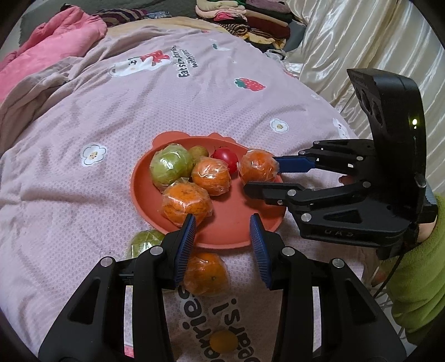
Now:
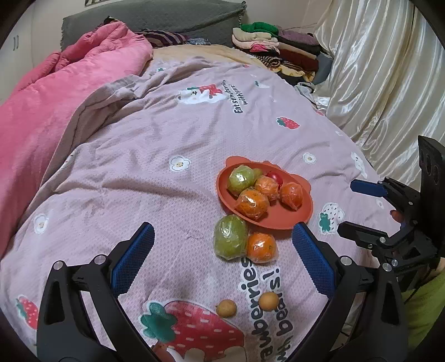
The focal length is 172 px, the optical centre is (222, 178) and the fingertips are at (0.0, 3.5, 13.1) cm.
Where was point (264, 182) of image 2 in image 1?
[204, 168]
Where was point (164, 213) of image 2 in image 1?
[75, 227]
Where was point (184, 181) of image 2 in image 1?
[92, 181]
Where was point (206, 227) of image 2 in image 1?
[124, 245]
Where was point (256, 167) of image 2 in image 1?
[197, 144]
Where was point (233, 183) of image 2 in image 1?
[154, 176]
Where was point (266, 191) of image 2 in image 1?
[208, 181]
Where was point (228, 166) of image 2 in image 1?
[154, 148]
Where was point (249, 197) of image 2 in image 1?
[175, 196]
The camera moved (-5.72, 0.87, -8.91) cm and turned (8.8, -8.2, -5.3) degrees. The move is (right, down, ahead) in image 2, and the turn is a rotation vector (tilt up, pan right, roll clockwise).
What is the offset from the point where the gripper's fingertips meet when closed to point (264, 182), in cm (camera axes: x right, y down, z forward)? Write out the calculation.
In image 1: (204, 168)
Lens distortion: small
With the camera's turn undone = (204, 168) rotated by (-8.8, 8.2, 5.3) degrees = (228, 194)
Parallax in x = 228 - 264 = -36 px
Pixels from centre = 228 - 222 = 6 px
Depth = (focal length · move right - pixels from centre · move ahead) / parallax = (172 · (-5.72) - 6 · (-8.91)) / (-36) = (-983.84 - (-53.46)) / (-36) = -930.38 / (-36) = 25.8 cm
Right of the camera ≈ 6.5 cm
Down from the camera ≈ 0.7 cm
From the fingertips = (right, down, depth) - fingertips = (6.5, 0.7, 25.8) - (0.0, 3.5, 13.1) = (6.5, -2.8, 12.7) cm
Between the fingers? no
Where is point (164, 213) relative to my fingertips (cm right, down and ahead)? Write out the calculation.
In image 1: (75, 227)
Lens distortion: too large to triangulate
Depth by eye ≈ 22.1 cm
Right of the camera ≈ -7.9 cm
Down from the camera ≈ 4.8 cm
From the fingertips = (right, down, depth) - fingertips = (-7.9, 4.8, 22.1) - (0.0, 3.5, 13.1) = (-7.9, 1.3, 9.0) cm
Between the fingers? no
